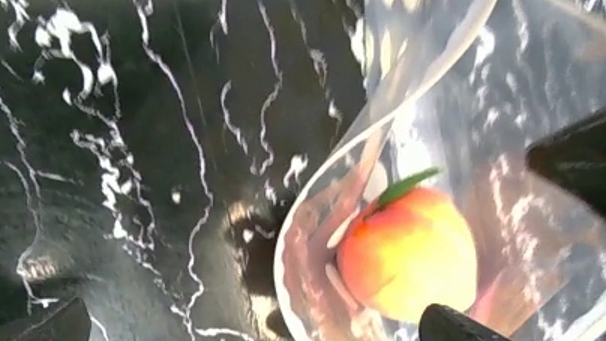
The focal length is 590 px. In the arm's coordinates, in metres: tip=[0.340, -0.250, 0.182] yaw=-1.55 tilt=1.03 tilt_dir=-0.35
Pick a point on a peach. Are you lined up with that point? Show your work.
Peach: pixel (407, 250)
Where the gripper would land if lowered vertically: (83, 297)
Gap right in the picture: about 0.140 m
Gap up in the picture: about 0.026 m
Picture right, in the arm's axes = (cos(yaw), sin(yaw)) = (cos(-1.55), sin(-1.55)) = (0.021, -1.000)
Picture up, in the arm's axes = (-sin(yaw), cos(yaw)) = (1.000, 0.021)
Move = gap right * picture right + gap up * picture up = 0.140 * (0.021, -1.000) + 0.026 * (1.000, 0.021) = (0.029, -0.139) m
Goal = tip + move = (0.340, -0.250) + (0.029, -0.139) = (0.369, -0.389) m
Distance to move = sqrt(0.029^2 + (-0.139)^2) = 0.142 m
Lined up (within 0.02 m)? 0.142 >= 0.02, so no
